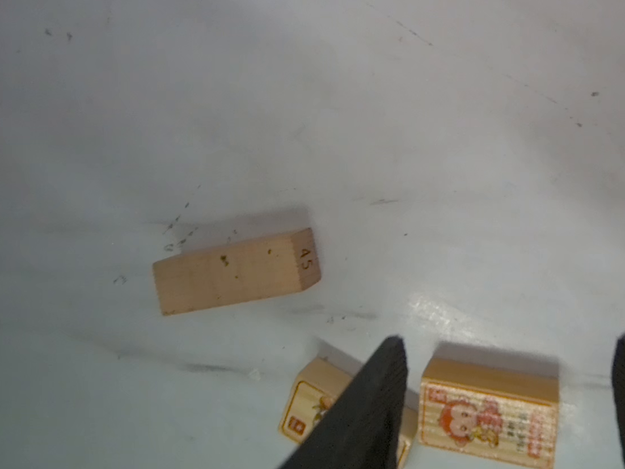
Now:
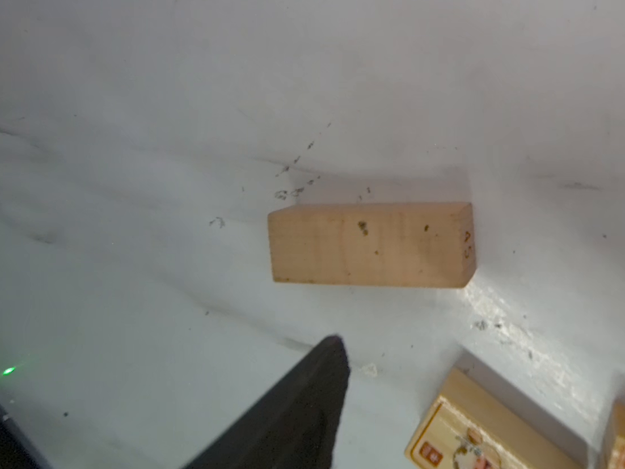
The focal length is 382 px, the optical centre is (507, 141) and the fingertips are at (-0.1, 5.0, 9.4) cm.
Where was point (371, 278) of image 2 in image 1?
[235, 297]
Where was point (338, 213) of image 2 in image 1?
[207, 253]
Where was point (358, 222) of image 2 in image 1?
[220, 256]
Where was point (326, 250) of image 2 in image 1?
[199, 282]
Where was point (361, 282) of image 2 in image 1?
[228, 301]
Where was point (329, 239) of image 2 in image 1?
[200, 273]
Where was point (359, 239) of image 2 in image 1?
[222, 269]
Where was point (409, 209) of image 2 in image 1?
[260, 240]
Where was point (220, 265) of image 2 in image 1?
[125, 314]
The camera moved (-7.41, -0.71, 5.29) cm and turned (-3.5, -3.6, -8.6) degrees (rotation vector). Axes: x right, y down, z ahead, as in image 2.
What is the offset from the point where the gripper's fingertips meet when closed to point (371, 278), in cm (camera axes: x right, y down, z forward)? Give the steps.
In image 1: (235, 297)
Lens distortion: small
Without the rotation = (235, 297) rotated by (3.5, 3.6, 8.6) degrees = (257, 227)
Disparity in x = 257 − 371 = -114 px
Pixels from centre = 257 − 507 = -250 px
Depth = (focal length × move right − pixels from centre × move ahead) / disparity = (382 × (-7.41) − (-250) × 5.29) / (-114) = (-2830.62 − (-1322.5)) / (-114) = -1508.12 / (-114) = 13.2 cm
Right of the camera ≈ -4.7 cm
Down from the camera ≈ 4.4 cm
From the fingertips = (right, down, depth) − fingertips = (-4.7, 4.4, 13.2) − (-0.1, 5.0, 9.4) = (-4.6, -0.6, 3.8) cm
Is that point where the fingertips would close? no
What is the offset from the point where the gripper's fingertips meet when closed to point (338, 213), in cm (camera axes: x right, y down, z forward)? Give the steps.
In image 1: (207, 253)
Lens distortion: small
Without the rotation = (207, 253) rotated by (3.5, 3.6, 8.6) degrees = (237, 182)
Disparity in x = 237 − 338 = -101 px
Pixels from centre = 237 − 507 = -270 px
Depth = (focal length × move right − pixels from centre × move ahead) / disparity = (382 × (-7.41) − (-270) × 5.29) / (-101) = (-2830.62 − (-1428.3)) / (-101) = -1402.32 / (-101) = 13.9 cm
Right of the camera = (x − centre x) × depth / focal length = (338 − 507) × 13.9 / 382 = -6.1 cm
Down from the camera = (y − centre y) × depth / focal length = (213 − 141) × 13.9 / 382 = 2.6 cm
From the fingertips = (right, down, depth) − fingertips = (-6.1, 2.6, 13.9) − (-0.1, 5.0, 9.4) = (-6.0, -2.4, 4.5) cm
Is that point where the fingertips would close? no
